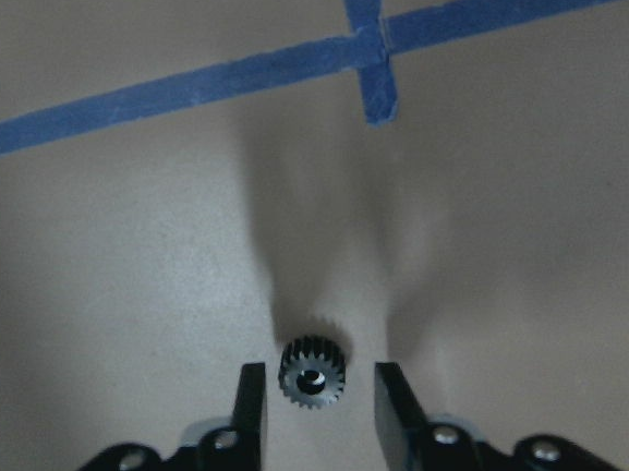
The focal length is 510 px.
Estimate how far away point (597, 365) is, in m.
0.160
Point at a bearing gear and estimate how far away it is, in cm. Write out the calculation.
Position in the image: (313, 364)
Edge pixels: (311, 336), (311, 408)
Size in the image = 408 - 336 = 72 px
True size ~ 2.2 cm
Distance from the camera = focal length * true size / size in the image = 510 * 2.2 / 72 = 15.6 cm
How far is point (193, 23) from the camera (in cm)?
14.4
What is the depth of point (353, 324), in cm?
16.6
